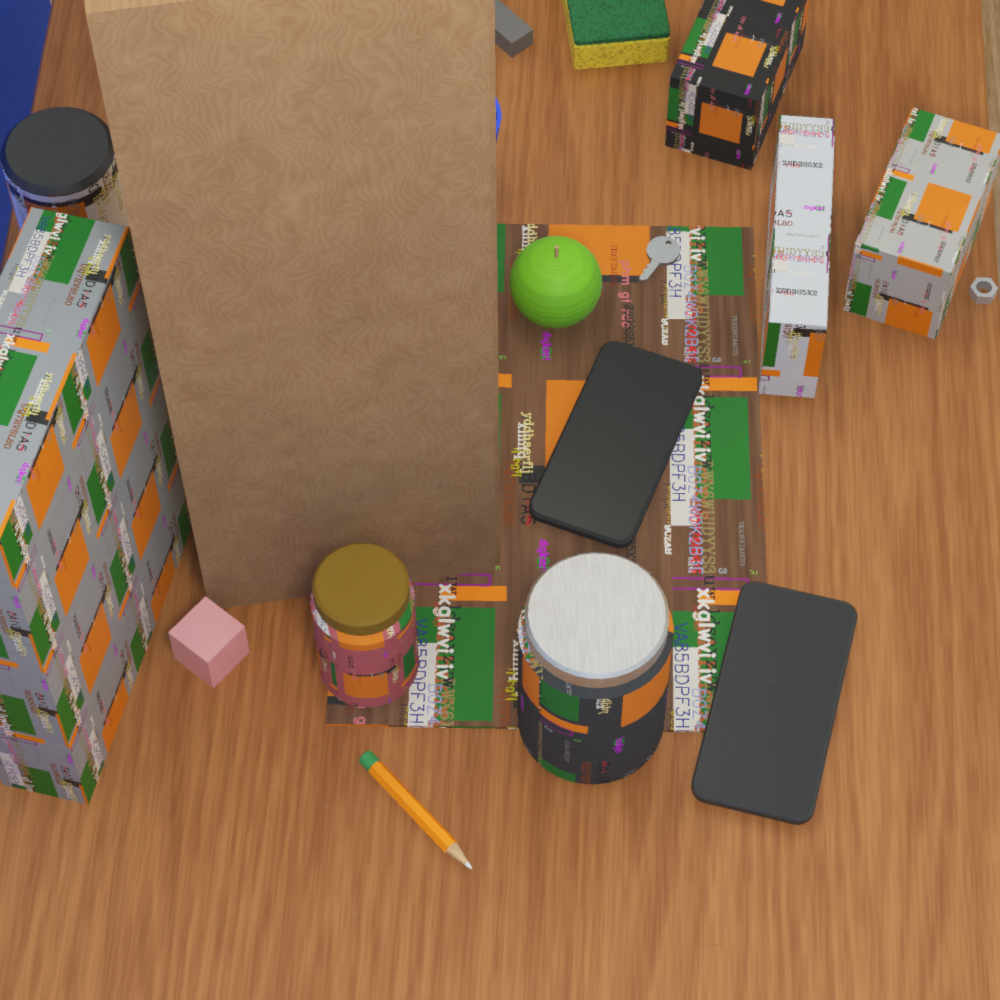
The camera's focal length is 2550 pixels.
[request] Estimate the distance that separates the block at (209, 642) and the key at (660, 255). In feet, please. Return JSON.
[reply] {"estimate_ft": 1.4}
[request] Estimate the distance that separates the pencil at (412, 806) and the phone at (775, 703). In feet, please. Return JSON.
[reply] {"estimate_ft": 0.7}
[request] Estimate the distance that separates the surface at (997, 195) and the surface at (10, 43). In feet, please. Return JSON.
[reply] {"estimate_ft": 3.4}
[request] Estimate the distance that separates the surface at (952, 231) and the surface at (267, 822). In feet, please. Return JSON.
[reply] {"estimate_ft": 1.9}
